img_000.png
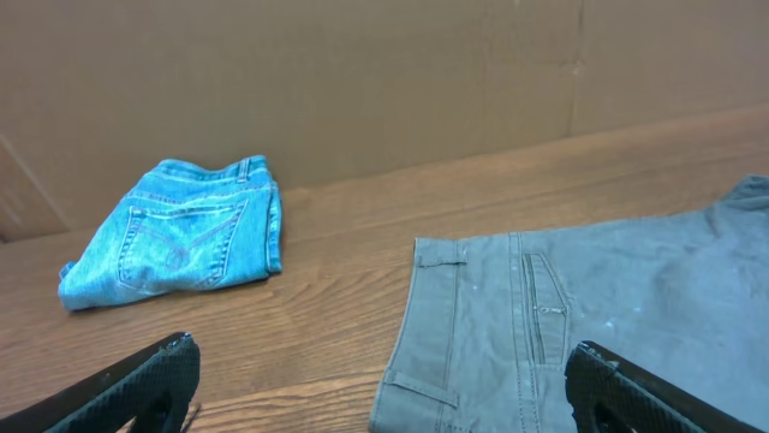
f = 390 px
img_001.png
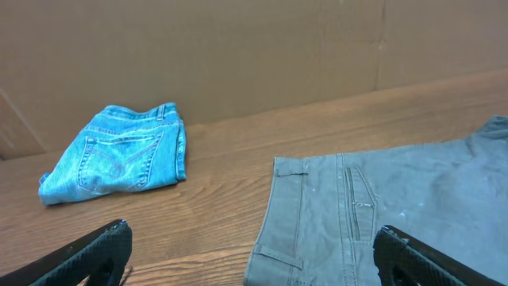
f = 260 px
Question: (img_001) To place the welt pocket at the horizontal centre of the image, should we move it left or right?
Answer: left

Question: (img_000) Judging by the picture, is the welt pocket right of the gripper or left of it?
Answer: right

